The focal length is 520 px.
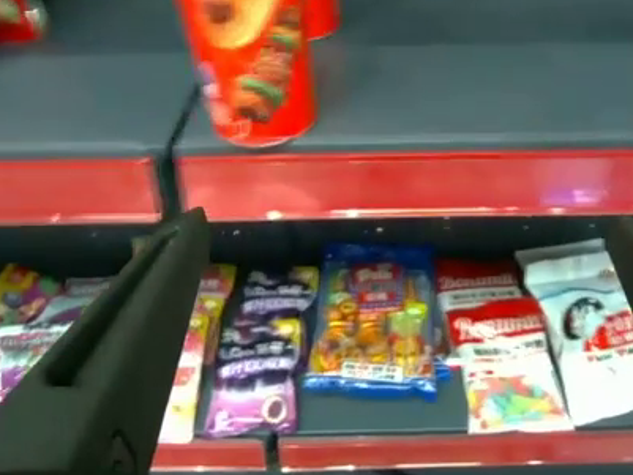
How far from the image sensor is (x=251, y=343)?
2.247ft

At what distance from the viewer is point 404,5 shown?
0.469 metres

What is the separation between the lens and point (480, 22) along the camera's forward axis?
0.432m

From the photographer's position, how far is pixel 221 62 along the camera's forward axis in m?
0.288

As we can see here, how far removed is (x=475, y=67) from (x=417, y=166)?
124mm

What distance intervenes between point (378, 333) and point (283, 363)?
12.5 cm

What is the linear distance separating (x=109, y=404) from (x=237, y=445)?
22.46 inches

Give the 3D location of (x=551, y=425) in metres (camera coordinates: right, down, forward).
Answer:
(0.277, 0.222, 0.579)

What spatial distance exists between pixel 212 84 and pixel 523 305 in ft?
1.667

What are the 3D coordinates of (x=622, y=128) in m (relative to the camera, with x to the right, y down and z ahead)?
(0.188, -0.067, 0.302)

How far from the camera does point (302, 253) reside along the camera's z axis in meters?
0.777

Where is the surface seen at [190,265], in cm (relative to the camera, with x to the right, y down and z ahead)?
(-2.8, 0.7, 12.0)

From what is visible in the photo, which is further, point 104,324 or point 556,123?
point 556,123

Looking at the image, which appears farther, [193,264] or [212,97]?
[212,97]

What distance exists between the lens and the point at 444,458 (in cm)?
59.8

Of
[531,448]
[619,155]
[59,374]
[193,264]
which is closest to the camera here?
[59,374]

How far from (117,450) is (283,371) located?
58.0 cm

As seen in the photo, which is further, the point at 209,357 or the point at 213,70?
the point at 209,357

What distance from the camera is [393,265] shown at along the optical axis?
724 mm

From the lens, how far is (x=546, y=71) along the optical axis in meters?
0.364

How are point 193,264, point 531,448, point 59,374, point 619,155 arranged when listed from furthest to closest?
point 531,448, point 619,155, point 193,264, point 59,374

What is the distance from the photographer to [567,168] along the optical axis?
0.973 feet

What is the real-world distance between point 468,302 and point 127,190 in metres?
0.481
